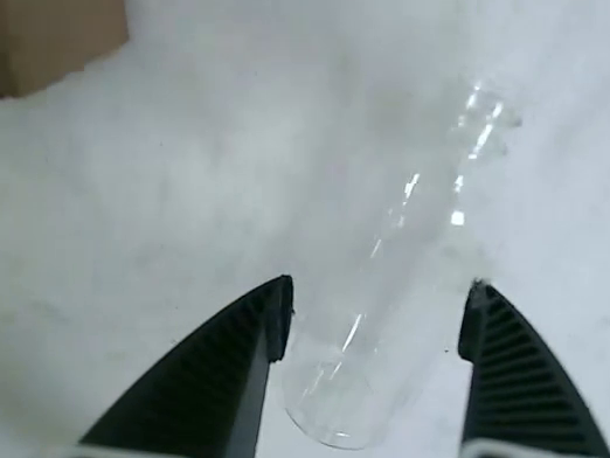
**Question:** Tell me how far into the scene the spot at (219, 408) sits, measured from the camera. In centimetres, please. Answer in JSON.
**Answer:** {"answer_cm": 9.3}

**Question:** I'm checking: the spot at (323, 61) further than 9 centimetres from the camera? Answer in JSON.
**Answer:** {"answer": true}

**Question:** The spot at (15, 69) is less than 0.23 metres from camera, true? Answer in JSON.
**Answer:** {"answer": true}

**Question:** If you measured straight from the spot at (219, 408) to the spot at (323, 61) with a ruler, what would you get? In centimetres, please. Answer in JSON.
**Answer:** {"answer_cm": 9.1}

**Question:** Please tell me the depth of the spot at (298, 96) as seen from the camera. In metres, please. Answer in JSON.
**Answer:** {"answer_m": 0.145}

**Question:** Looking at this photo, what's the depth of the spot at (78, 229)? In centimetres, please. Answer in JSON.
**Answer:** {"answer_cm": 17.6}

